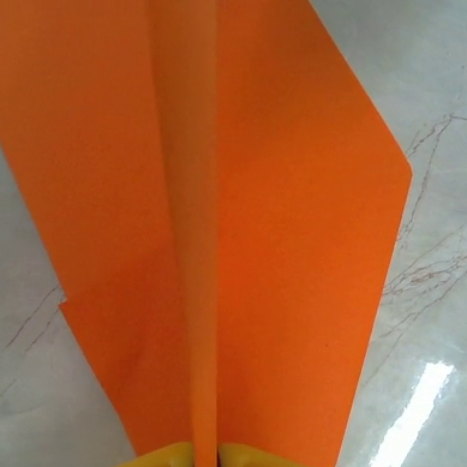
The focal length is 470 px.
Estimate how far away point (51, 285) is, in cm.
11.3
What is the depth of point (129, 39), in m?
0.130
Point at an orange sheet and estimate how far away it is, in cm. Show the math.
Location: (211, 173)
Edges: (60, 281), (395, 146)
Size in the image = √((395 - 60)² + (281 - 146)²) = 361 px
True size ≈ 9.6 cm
Distance = focal length × true size / size in the image = 470 × 9.6 / 361 = 12.5 cm
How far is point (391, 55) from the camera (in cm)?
13.6
